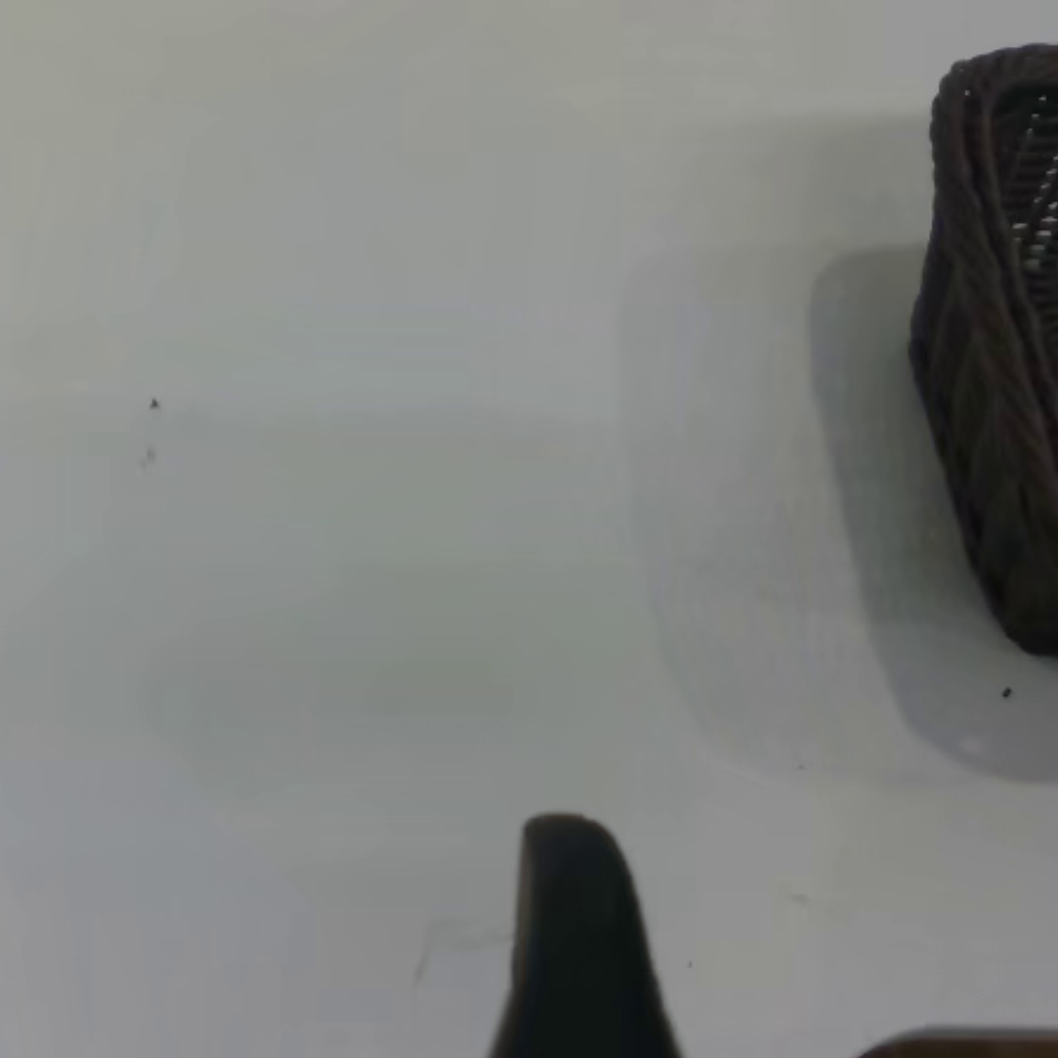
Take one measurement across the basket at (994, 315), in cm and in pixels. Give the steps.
Physical size: about 16.8 cm
Edge pixels: (993, 55), (993, 609)
Apparent size = 609 - 55 = 554 px
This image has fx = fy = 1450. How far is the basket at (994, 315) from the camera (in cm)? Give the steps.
Depth = focal length * physical size / apparent size = 1450 * 16.8 / 554 = 44.0 cm
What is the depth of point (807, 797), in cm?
44.2
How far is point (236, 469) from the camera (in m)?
0.501
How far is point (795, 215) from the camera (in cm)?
54.6
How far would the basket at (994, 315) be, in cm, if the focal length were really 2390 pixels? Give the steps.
Depth = focal length * physical size / apparent size = 2390 * 16.8 / 554 = 72.5 cm
